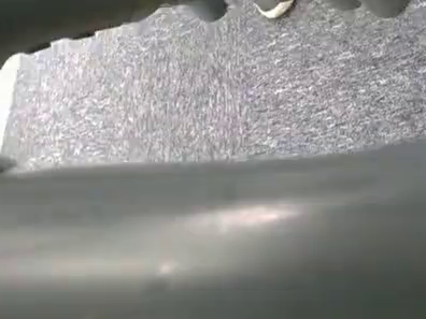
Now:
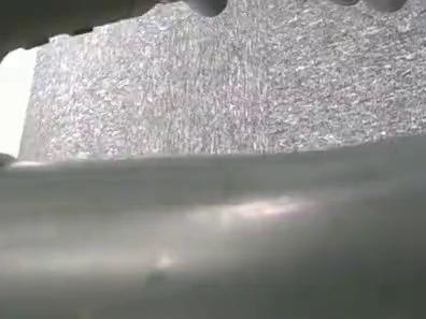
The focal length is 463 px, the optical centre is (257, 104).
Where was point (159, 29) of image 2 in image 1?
[140, 50]
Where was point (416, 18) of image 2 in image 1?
[389, 45]
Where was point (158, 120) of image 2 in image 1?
[139, 141]
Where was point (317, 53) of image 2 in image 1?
[295, 76]
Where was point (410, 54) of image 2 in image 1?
[384, 79]
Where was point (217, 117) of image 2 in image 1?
[197, 139]
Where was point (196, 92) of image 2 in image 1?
[176, 114]
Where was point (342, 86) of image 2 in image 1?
[319, 109]
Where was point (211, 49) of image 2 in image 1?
[191, 72]
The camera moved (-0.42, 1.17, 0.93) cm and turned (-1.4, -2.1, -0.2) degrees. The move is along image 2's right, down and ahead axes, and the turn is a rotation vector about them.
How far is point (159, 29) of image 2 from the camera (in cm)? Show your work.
Match in image 1: (140, 50)
Lens distortion: small
Corrected for the turn = (140, 50) rotated by (1.4, 2.1, 0.2) degrees = (158, 39)
Shift in y = 39 − 29 = 10 px
Pixels from centre = 39 − 104 = -65 px
Depth = (focal length × move down − pixels from centre × move ahead) / shift = (463 × 1.17 − (-65) × 0.93) / 10 = (541.71 − (-60.45)) / 10 = 602.16 / 10 = 60.2 cm
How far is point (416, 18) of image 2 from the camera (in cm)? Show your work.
Match in image 1: (389, 45)
Lens distortion: small
Corrected for the turn = (389, 45) rotated by (1.4, 2.1, 0.2) degrees = (408, 33)
Shift in y = 33 − 18 = 15 px
Pixels from centre = 33 − 104 = -71 px
Depth = (focal length × move down − pixels from centre × move ahead) / shift = (463 × 1.17 − (-71) × 0.93) / 15 = (541.71 − (-66.03)) / 15 = 607.74 / 15 = 40.5 cm
